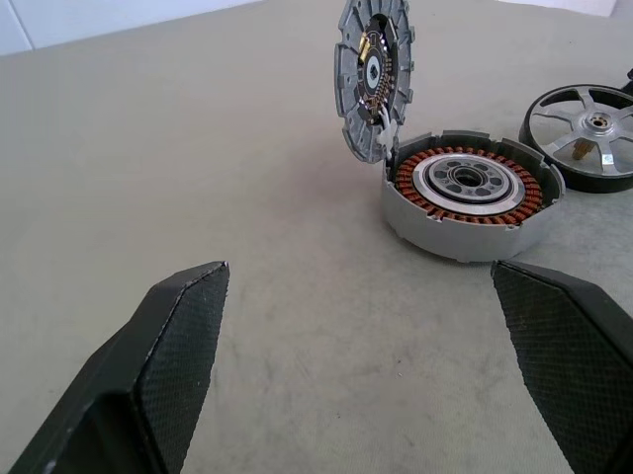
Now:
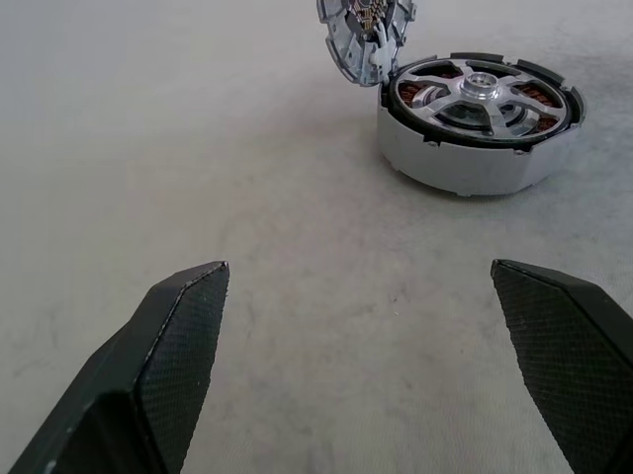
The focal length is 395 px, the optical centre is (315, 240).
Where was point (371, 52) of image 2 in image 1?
[377, 134]
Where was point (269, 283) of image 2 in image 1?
[285, 341]
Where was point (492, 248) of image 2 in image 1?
[487, 316]
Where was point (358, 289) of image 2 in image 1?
[366, 350]
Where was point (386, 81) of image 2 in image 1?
[389, 157]
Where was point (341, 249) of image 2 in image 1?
[351, 310]
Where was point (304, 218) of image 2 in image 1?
[317, 280]
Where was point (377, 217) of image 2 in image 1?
[383, 281]
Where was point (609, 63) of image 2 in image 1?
hidden
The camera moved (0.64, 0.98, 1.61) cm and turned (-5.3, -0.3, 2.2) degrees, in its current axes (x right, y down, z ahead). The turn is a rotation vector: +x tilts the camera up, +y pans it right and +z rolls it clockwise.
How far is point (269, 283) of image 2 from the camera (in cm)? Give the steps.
Same point in image 1: (285, 341)
Lens distortion: small
With the camera's turn undone = (285, 341) rotated by (5.3, 0.3, -2.2) degrees = (291, 304)
Disparity in x = 291 - 269 = 22 px
Pixels from centre = 291 - 315 = -24 px
Depth = (focal length · move right - pixels from centre · move ahead) / disparity = (395 · 0.64 - (-24) · 1.61) / 22 = (252.8 - (-38.64)) / 22 = 291.44 / 22 = 13.2 cm
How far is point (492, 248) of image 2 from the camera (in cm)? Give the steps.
Same point in image 1: (487, 316)
Lens distortion: small
With the camera's turn undone = (487, 316) rotated by (5.3, 0.3, -2.2) degrees = (489, 272)
Disparity in y = 272 - 248 = 24 px
Pixels from centre = 272 - 240 = 32 px
Depth = (focal length · move down - pixels from centre · move ahead) / disparity = (395 · 0.98 - 32 · 1.61) / 24 = (387.1 - 51.52) / 24 = 335.58 / 24 = 14.0 cm
